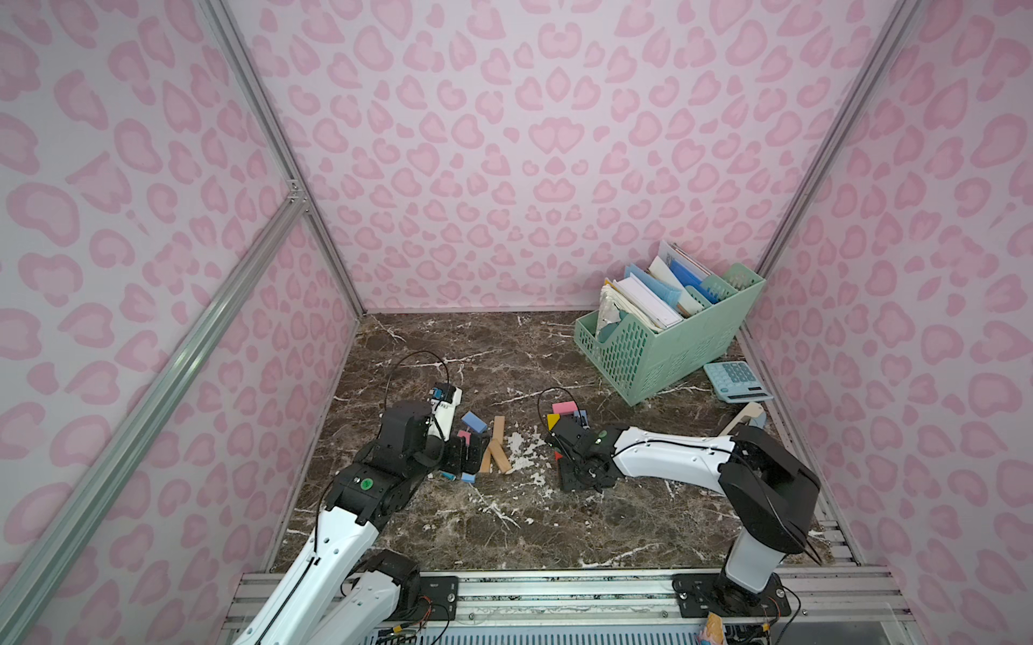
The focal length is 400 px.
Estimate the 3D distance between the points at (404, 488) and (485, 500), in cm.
36.9
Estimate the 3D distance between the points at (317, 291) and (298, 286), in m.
0.081
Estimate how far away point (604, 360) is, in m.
1.046
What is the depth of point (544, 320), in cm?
121.5
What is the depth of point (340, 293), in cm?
118.4
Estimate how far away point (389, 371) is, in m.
1.100
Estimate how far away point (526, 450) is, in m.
0.945
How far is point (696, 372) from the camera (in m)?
1.082
